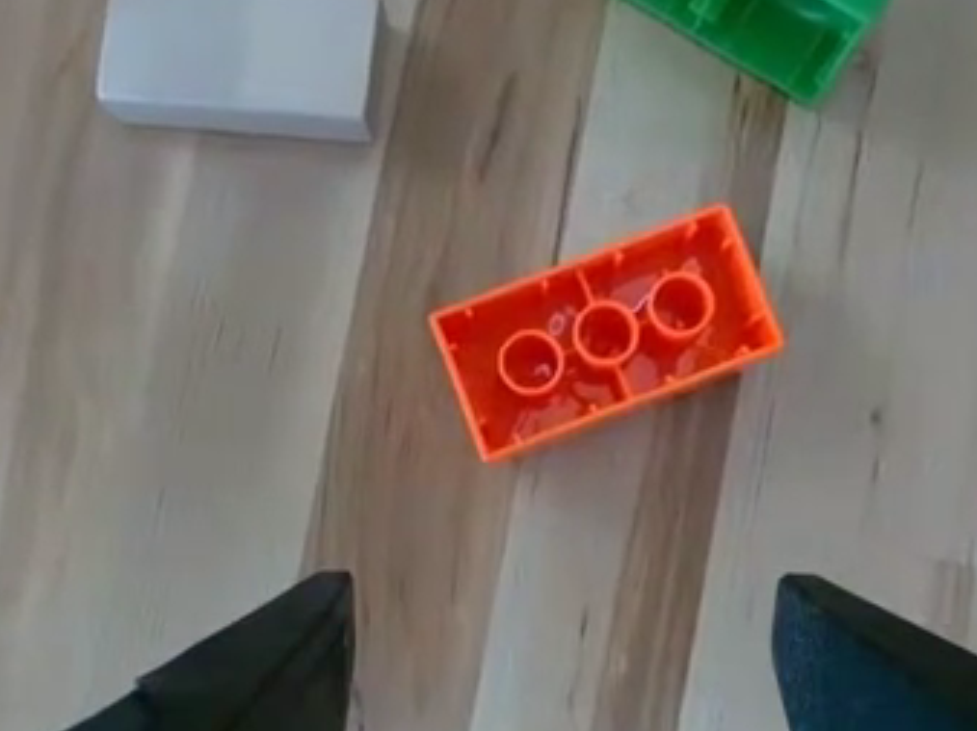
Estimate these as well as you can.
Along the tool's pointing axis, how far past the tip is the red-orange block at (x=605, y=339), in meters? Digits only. 0.093
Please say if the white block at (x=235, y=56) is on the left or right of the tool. left
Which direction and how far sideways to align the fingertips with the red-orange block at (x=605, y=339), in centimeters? 1.2 to the right
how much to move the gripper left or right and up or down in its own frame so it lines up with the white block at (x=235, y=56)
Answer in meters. 0.067 to the left and 0.069 up
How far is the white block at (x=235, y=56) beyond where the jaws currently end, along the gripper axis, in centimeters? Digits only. 12.3
